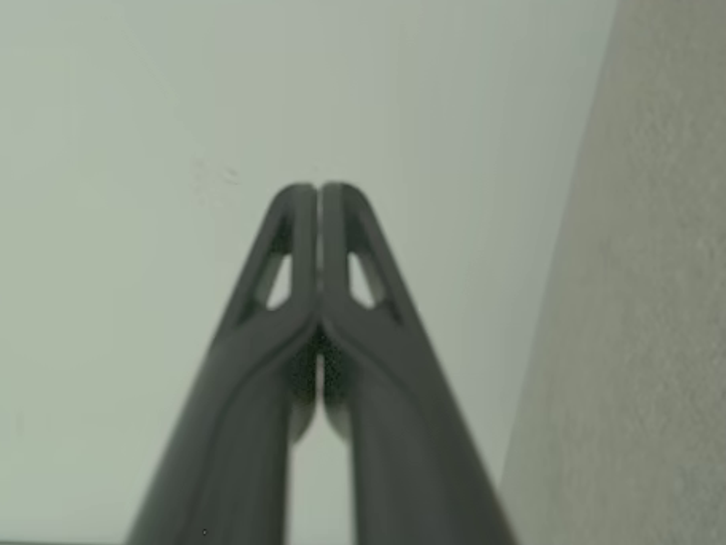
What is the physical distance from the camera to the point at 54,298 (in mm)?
824

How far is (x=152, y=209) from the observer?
2.426ft

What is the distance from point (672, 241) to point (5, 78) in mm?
556

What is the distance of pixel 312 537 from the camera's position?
1098 mm

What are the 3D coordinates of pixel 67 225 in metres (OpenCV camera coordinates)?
(-0.292, -0.047, 0.751)

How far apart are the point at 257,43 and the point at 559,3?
0.795 feet

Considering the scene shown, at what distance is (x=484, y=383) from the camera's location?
35.51 inches

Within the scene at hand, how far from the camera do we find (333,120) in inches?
26.30

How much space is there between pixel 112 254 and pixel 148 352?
152mm

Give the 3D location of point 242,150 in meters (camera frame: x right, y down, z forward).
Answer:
(-0.110, -0.111, 0.691)

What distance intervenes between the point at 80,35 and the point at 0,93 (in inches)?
3.89

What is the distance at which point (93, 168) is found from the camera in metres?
0.703

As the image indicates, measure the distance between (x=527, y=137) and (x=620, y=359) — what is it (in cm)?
33.7

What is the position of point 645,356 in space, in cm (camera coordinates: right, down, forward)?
(12.2, 3.5, 35.4)

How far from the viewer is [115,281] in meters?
0.804

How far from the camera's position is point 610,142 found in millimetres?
396

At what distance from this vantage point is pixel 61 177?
71.1cm

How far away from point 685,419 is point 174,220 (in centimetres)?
54.2
